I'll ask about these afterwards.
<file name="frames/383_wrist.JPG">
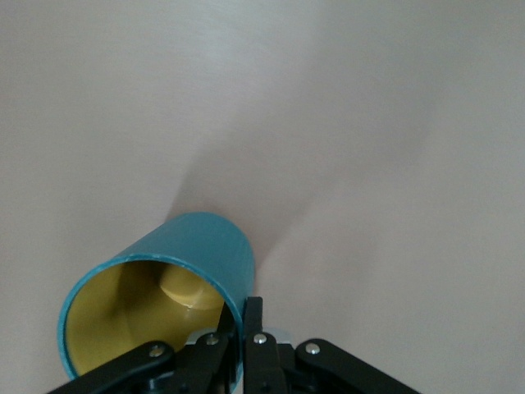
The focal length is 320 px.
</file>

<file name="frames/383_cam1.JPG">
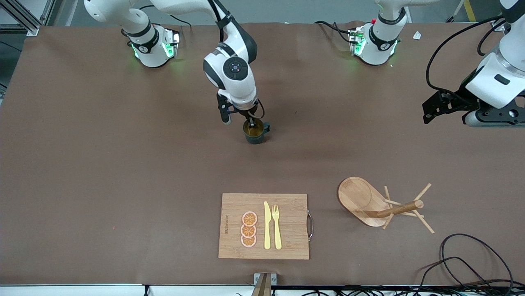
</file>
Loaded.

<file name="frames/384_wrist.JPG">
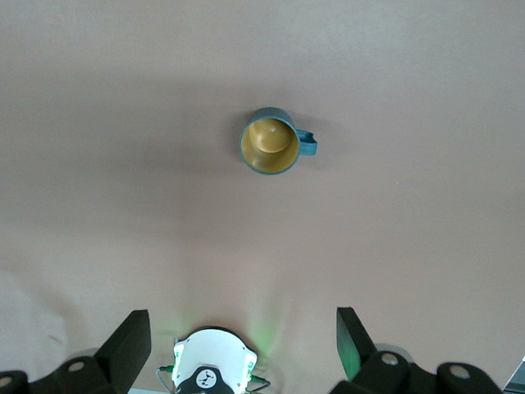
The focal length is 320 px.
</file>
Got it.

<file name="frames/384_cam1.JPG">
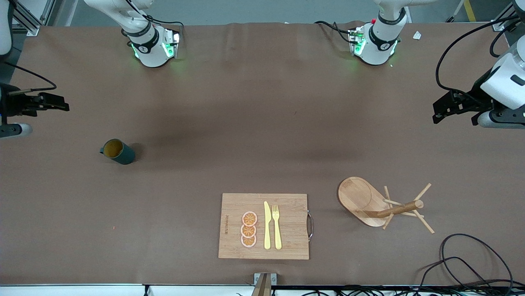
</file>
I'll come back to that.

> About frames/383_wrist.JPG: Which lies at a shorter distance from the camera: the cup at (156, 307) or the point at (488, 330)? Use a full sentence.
Of the cup at (156, 307) and the point at (488, 330), the one in front from the camera's view is the cup at (156, 307).
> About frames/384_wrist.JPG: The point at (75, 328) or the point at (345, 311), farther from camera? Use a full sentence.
Checking the point at (75, 328) against the point at (345, 311), the farther from the camera turns out to be the point at (75, 328).
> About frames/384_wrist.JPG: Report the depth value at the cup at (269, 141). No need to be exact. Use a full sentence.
The cup at (269, 141) is at a depth of 51 cm.
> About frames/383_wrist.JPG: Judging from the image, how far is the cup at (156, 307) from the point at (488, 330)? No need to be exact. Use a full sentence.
A straight line from the cup at (156, 307) to the point at (488, 330) would be 25 cm long.
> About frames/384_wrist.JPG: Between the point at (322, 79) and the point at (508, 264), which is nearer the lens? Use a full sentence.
Between the point at (322, 79) and the point at (508, 264), the nearer to the camera turns out to be the point at (322, 79).
